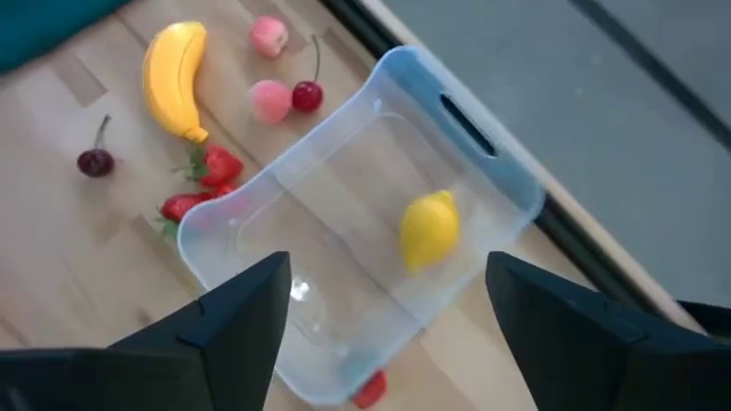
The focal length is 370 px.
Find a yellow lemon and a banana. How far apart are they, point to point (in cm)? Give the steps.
Yellow lemon: pixel (431, 228), depth ≈ 26.3 cm
Banana: pixel (175, 78), depth ≈ 27.3 cm
Gap across the image ≈ 21.7 cm
Depth gap = 27.3 − 26.3 = 1.0 cm
Straight-line distance = √(gap across the image² + depth gap²) = √(21.7² + 1.0²) = 21.7 cm
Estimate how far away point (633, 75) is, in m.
1.239
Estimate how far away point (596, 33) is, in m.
1.251
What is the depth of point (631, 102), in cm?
122.2
